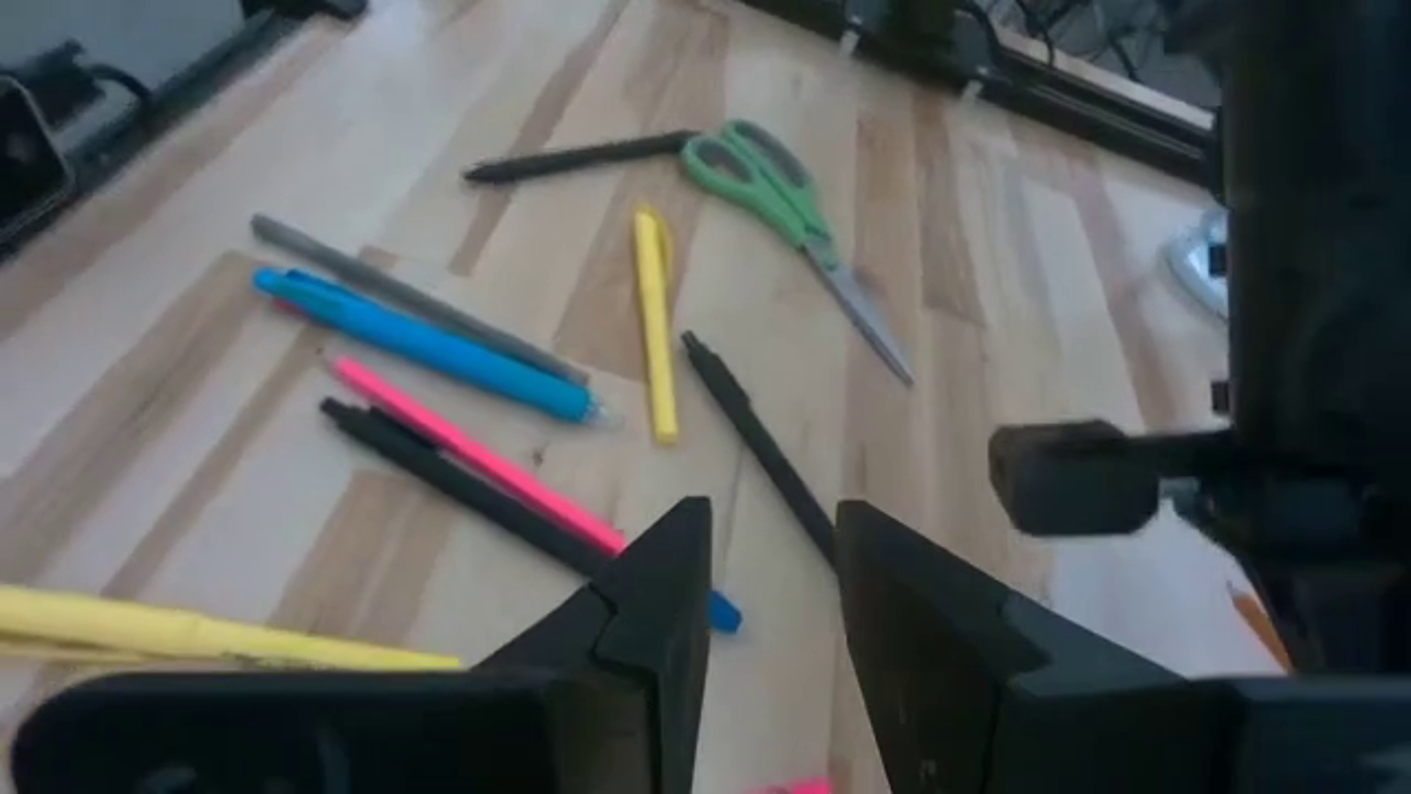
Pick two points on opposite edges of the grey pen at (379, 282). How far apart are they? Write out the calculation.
True size ≈ 15.1 cm
Edge pixels: (251, 220), (584, 383)
Size in pixels = √((584 - 251)² + (383 - 220)²) = 371 px
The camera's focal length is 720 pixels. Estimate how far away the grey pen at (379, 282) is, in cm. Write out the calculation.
Distance from the camera = focal length · true size / size in pixels = 720 · 15.1 / 371 = 29.3 cm
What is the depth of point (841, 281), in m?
0.383
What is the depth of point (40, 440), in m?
0.219
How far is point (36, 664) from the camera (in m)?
0.186
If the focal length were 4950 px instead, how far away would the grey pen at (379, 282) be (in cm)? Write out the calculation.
Distance from the camera = focal length · true size / size in pixels = 4950 · 15.1 / 371 = 201.5 cm
